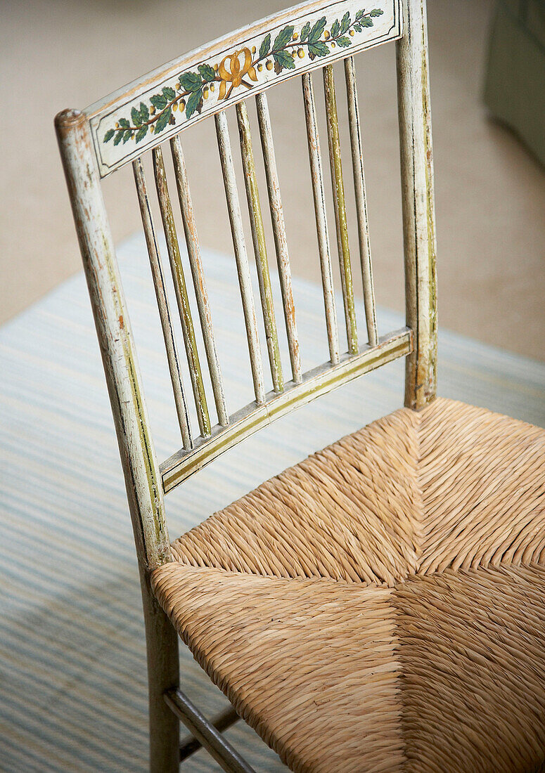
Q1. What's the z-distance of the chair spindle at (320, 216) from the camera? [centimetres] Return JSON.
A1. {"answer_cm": 121.1}

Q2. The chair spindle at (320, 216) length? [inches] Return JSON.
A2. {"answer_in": 11.4}

